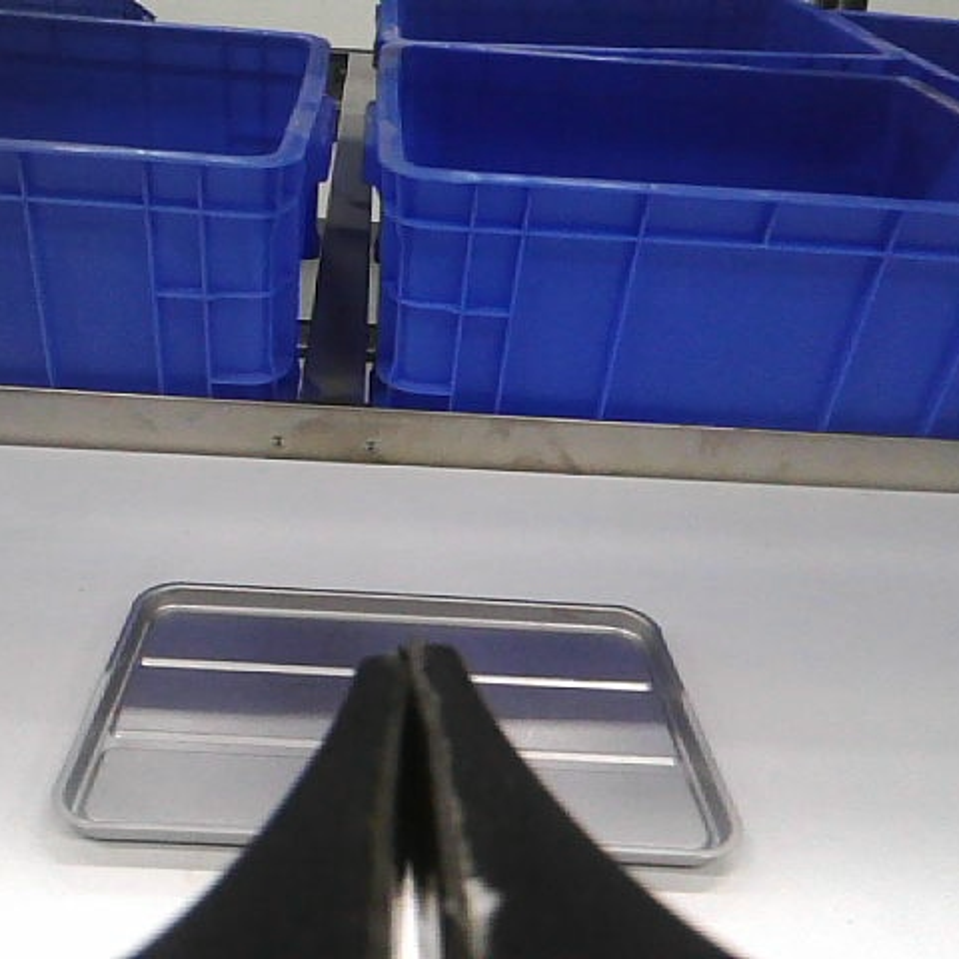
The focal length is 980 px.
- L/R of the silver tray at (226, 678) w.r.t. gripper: Left.
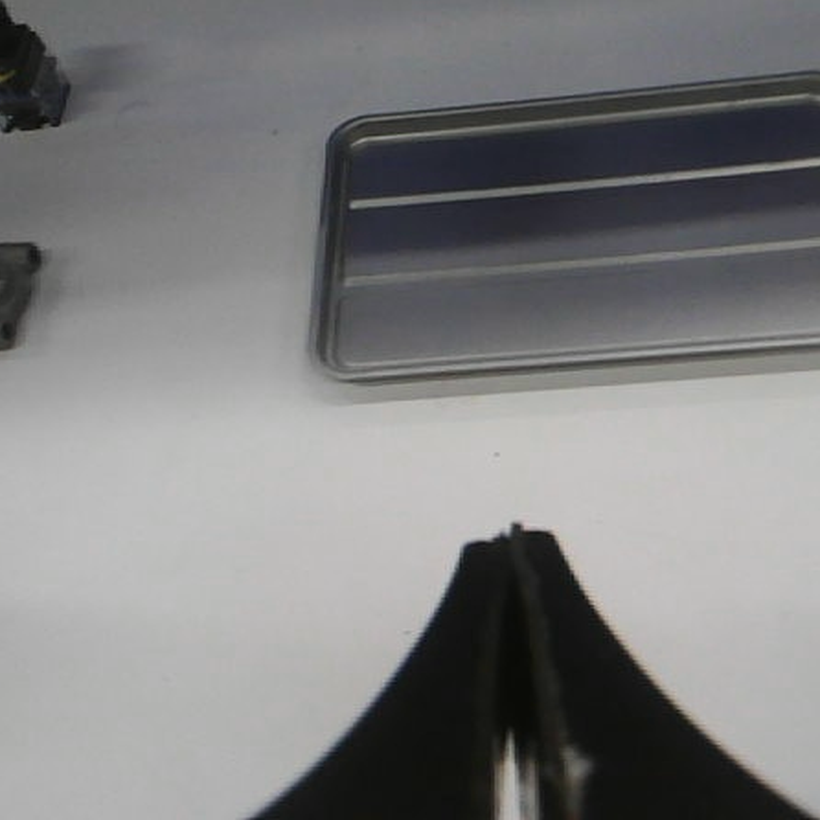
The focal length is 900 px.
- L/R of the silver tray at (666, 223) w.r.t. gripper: Right.
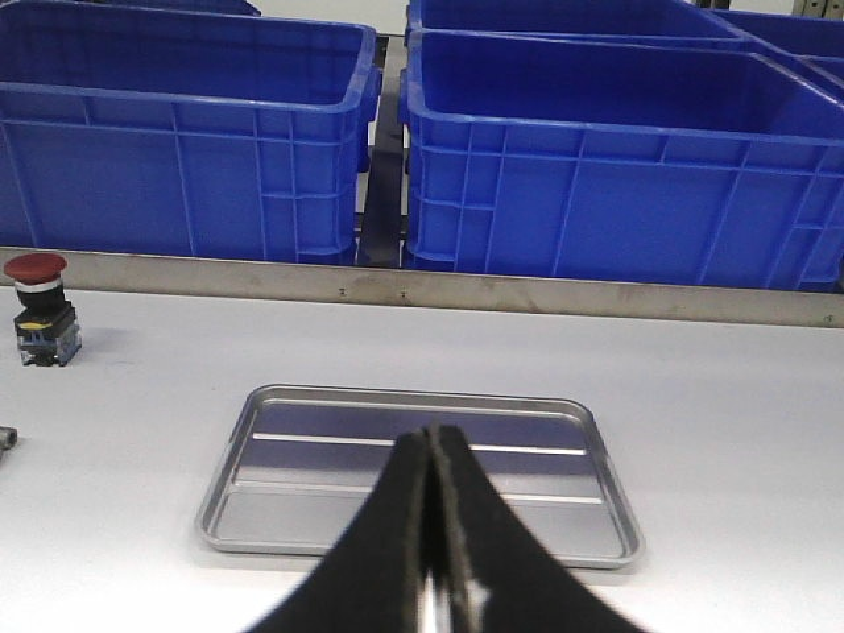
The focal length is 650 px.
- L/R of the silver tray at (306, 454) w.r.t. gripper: Left.
